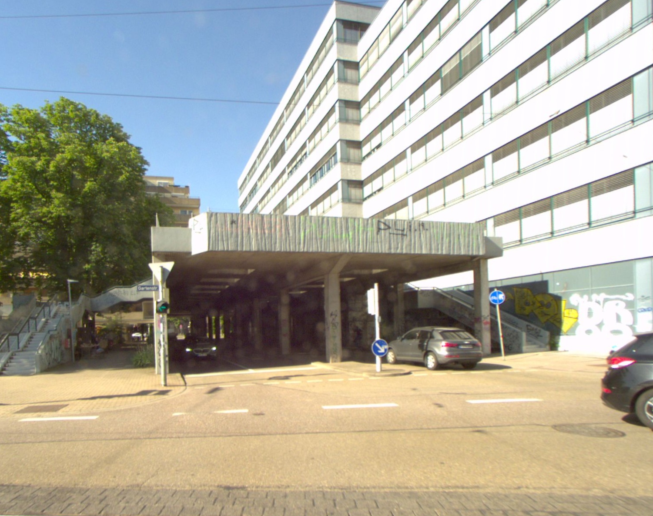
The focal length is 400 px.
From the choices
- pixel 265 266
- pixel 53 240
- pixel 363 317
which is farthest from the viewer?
pixel 53 240

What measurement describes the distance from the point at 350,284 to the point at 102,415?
24.0m

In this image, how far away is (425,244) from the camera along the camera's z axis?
18245 millimetres

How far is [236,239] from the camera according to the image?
48.7ft

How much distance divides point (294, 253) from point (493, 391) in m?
8.39

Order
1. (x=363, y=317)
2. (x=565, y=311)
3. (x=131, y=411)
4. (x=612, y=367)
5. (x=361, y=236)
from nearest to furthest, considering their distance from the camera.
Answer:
1. (x=612, y=367)
2. (x=131, y=411)
3. (x=361, y=236)
4. (x=565, y=311)
5. (x=363, y=317)

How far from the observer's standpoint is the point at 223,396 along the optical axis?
33.0ft

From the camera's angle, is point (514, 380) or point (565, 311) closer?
point (514, 380)

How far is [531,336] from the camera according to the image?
74.3ft

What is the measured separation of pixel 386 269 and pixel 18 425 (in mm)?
19153

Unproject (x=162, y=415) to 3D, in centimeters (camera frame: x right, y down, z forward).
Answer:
(-347, 328, 750)

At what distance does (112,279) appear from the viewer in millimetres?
37740

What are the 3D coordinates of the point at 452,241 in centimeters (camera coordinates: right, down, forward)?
(514, -56, 1881)

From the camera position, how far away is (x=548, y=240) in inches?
900

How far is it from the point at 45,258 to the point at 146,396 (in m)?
25.4

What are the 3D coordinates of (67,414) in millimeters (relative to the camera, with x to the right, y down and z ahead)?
(-5849, 3430, 7595)

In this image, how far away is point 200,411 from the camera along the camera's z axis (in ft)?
26.0

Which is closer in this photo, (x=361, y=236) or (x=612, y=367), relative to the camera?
(x=612, y=367)

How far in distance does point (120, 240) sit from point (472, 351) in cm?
2737

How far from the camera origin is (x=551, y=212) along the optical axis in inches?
906

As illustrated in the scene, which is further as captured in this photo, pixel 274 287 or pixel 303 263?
pixel 274 287

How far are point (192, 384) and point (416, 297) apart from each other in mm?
17531

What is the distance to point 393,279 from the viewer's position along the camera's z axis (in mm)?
28382
